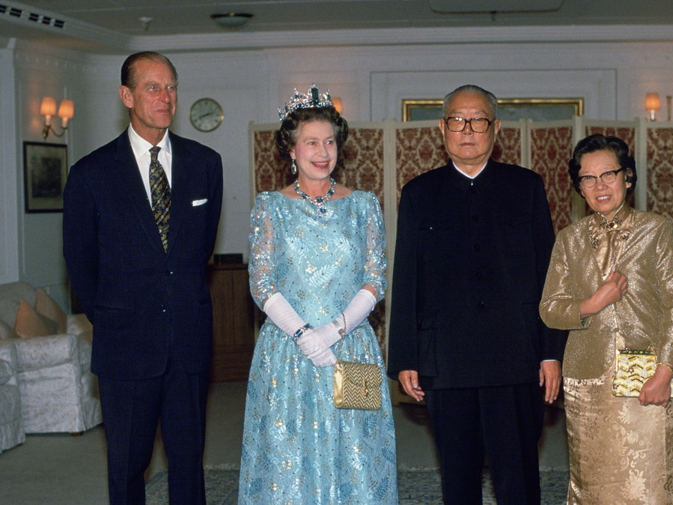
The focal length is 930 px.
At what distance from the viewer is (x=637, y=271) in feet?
9.08

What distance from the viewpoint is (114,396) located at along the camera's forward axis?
2.99 metres

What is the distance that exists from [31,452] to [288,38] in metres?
4.39

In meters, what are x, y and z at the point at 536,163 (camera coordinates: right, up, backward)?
(1.37, 0.61, -6.30)

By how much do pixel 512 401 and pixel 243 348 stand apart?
513cm

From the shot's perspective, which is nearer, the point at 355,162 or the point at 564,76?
the point at 355,162

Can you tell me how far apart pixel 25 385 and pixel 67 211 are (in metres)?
3.17

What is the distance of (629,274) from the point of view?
2775 millimetres

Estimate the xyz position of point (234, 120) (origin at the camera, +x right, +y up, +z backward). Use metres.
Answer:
(-0.96, 1.25, -8.83)

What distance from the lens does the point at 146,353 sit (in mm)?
2968

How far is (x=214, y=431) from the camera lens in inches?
235

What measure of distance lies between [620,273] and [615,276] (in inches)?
1.8

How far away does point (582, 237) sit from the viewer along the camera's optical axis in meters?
2.86

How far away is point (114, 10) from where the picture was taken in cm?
725

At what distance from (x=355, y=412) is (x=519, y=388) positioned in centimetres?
52

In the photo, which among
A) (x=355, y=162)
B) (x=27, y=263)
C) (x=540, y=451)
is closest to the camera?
(x=540, y=451)

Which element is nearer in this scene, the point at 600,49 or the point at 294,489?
the point at 294,489

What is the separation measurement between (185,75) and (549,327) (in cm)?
671

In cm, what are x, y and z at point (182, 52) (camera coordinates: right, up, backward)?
(-143, 187, -874)

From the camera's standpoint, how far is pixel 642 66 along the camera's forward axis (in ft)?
26.8

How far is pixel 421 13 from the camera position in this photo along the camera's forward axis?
7.41 metres

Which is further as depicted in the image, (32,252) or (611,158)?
(32,252)

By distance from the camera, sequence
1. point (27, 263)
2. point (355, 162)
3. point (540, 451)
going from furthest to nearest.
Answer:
point (27, 263) → point (355, 162) → point (540, 451)
